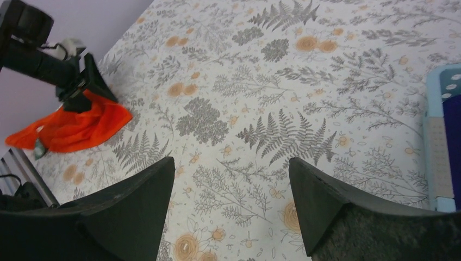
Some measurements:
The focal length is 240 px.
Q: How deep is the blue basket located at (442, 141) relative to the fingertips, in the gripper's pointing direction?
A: About 5.0 cm.
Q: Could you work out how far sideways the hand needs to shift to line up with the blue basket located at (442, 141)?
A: 19.4 cm right.
